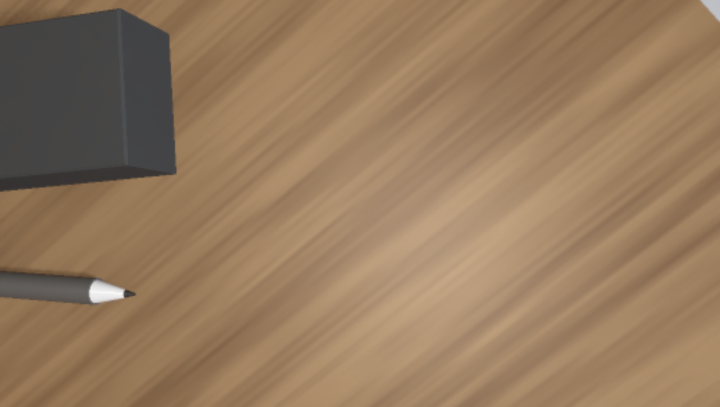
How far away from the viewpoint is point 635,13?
0.225 metres

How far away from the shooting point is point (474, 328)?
0.765 feet

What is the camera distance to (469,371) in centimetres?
23.3

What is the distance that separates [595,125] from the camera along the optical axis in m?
0.226

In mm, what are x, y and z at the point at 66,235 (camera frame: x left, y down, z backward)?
(106, 12, -276)

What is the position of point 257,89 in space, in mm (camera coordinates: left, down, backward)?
(35, -39, -258)

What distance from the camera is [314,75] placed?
253mm

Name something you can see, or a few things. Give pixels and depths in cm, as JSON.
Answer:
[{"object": "pen", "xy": [2, 284], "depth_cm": 27.1}, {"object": "box", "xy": [14, 107], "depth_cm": 24.8}]

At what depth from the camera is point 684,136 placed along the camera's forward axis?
219mm

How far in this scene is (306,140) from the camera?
0.252 m

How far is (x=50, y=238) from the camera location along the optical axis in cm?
27.8
